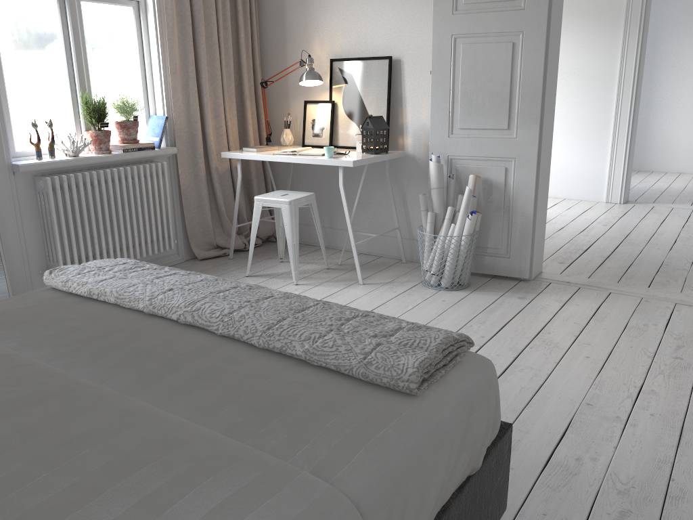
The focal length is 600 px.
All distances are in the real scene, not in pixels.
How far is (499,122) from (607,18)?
324 cm

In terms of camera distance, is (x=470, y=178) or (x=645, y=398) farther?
(x=470, y=178)

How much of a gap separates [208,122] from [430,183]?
1.59m

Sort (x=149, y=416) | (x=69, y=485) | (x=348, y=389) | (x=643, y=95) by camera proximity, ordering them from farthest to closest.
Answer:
(x=643, y=95), (x=348, y=389), (x=149, y=416), (x=69, y=485)

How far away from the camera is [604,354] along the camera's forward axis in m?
2.75

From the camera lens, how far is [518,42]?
3.46 m

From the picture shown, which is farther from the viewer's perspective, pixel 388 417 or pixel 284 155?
pixel 284 155

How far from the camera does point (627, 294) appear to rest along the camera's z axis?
354 centimetres

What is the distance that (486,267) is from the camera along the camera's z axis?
387cm

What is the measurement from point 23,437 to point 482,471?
1.01 metres

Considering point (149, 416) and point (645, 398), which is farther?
point (645, 398)

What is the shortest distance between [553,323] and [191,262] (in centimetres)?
252

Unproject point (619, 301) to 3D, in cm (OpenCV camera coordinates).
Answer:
(156, 25, 342)

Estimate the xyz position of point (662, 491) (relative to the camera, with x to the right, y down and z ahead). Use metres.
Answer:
(0.96, 0.71, 1.82)

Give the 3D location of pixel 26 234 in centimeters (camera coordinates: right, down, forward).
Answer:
(-181, -13, 339)

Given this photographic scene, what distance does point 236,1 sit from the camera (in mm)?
4275

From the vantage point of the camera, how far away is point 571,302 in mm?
3423

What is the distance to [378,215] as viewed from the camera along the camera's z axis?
435 centimetres

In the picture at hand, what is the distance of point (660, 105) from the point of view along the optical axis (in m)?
8.26

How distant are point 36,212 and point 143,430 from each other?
2.77 metres

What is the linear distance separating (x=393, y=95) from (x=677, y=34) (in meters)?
5.94

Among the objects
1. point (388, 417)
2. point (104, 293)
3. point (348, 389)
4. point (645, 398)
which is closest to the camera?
point (388, 417)

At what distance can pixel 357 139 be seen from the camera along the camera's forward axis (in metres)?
4.20
